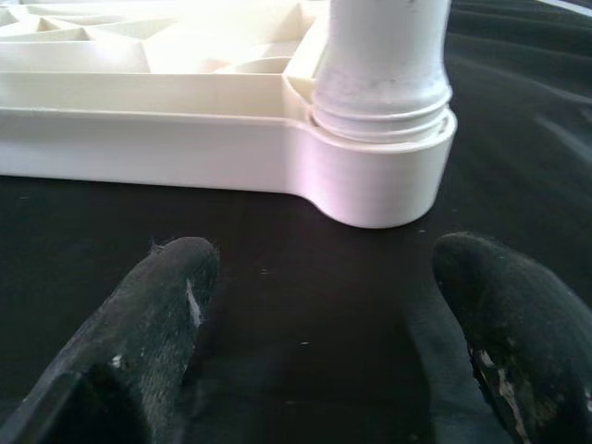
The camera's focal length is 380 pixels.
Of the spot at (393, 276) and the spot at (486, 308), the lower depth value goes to the spot at (486, 308).
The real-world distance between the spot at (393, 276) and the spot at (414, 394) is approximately 4.1cm.
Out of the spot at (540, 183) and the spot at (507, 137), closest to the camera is the spot at (540, 183).
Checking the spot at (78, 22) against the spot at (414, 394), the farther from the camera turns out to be the spot at (78, 22).
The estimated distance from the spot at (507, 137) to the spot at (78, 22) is 34.9cm.
